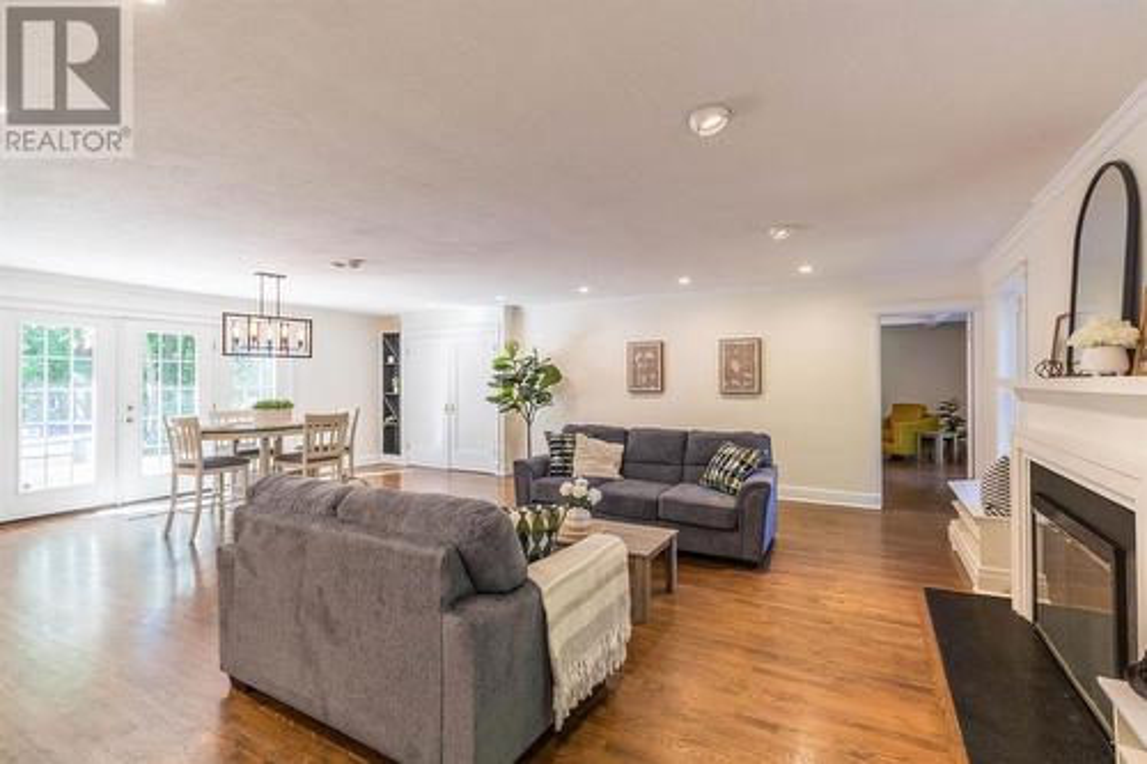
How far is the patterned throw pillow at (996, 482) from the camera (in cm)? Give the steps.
Edge pixels: (998, 457), (997, 516)
Physical span: about 38.5 cm
Span in the image = sqrt((998 - 997)^2 + (516 - 457)^2) = 59 px
Focal length: about 530 px
Distance = focal length * physical span / span in the image = 530 * 38.5 / 59 = 345.8 cm
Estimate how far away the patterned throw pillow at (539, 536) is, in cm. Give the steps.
Edge pixels: (530, 504), (530, 562)
Physical span: about 24.5 cm
Span in the image = 562 - 504 = 58 px
Distance = focal length * physical span / span in the image = 530 * 24.5 / 58 = 223.9 cm
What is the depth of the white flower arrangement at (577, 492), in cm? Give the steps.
Edge pixels: (558, 493), (602, 493)
Physical span: about 27.1 cm
Span in the image = 602 - 558 = 44 px
Distance = focal length * physical span / span in the image = 530 * 27.1 / 44 = 326.4 cm
